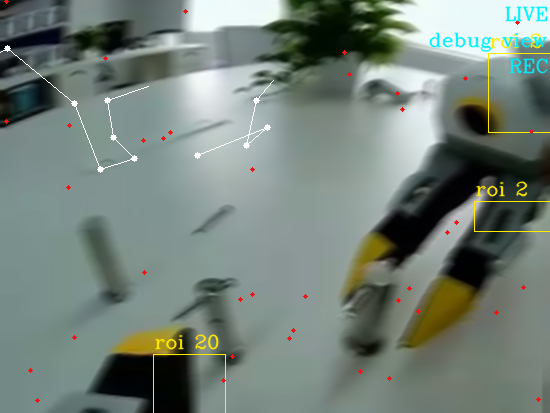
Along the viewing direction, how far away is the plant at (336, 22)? Roughly 77.9 centimeters
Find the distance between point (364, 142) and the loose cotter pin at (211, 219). Roughly 32.4 centimeters
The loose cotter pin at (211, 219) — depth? Roughly 32.3 centimeters
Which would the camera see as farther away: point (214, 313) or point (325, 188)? Point (325, 188)
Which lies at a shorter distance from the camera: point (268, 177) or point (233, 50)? Point (268, 177)
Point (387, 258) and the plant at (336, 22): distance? Roughly 79.5 centimeters
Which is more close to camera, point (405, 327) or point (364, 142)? Point (405, 327)
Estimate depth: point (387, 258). Roughly 19.5 centimeters
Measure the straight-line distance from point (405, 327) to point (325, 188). Roughly 21.1 centimeters
